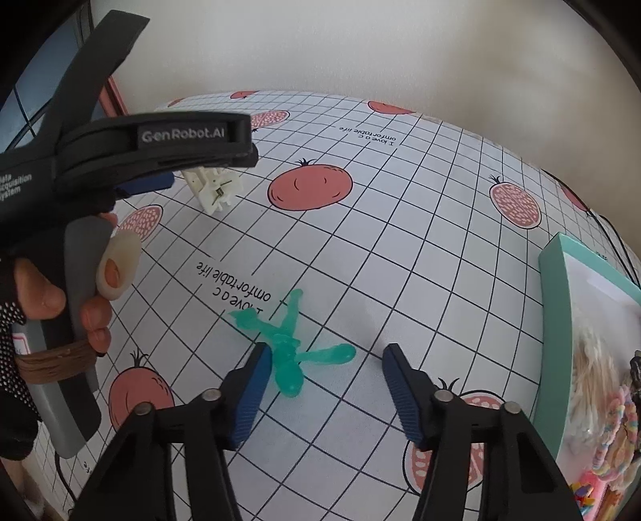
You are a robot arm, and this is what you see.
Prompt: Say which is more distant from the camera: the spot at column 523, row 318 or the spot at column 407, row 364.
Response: It's the spot at column 523, row 318.

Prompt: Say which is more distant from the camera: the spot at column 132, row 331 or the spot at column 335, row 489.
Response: It's the spot at column 132, row 331.

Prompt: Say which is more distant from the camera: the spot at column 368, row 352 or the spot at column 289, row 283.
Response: It's the spot at column 289, row 283.

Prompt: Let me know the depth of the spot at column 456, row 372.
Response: It's about 11.9 centimetres away.

